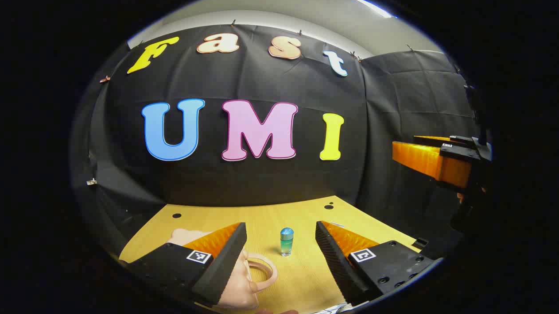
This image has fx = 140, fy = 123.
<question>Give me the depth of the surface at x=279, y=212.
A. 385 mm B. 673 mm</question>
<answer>B</answer>
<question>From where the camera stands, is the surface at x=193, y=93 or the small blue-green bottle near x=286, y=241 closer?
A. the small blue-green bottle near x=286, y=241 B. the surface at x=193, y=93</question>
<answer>A</answer>
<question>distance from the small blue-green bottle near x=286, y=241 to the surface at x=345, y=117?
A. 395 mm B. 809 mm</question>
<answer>B</answer>
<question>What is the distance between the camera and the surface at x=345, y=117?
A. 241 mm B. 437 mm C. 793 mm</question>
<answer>C</answer>
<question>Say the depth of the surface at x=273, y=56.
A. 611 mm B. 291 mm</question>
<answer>A</answer>
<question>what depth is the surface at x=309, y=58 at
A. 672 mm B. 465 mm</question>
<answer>A</answer>
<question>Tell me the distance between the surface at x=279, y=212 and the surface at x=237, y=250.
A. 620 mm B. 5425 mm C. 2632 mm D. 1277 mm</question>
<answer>A</answer>
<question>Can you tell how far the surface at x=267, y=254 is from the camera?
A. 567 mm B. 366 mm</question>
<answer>B</answer>
